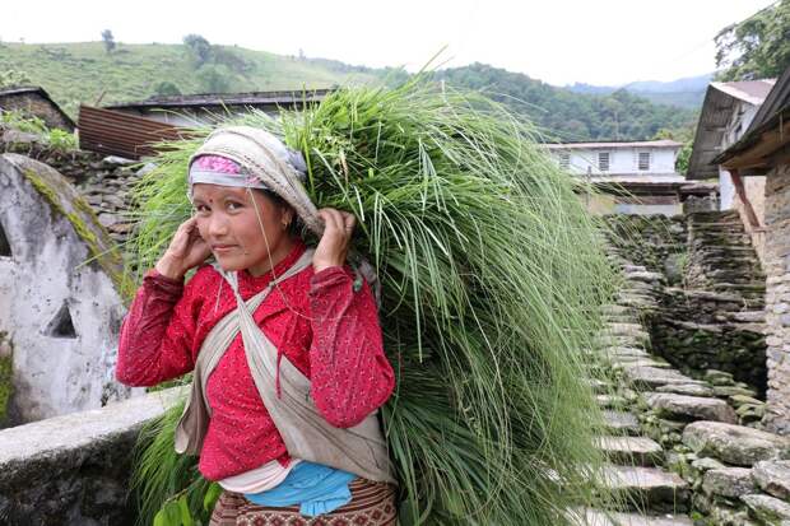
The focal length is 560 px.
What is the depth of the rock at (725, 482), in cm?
321.1
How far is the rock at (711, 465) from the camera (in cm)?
352.1
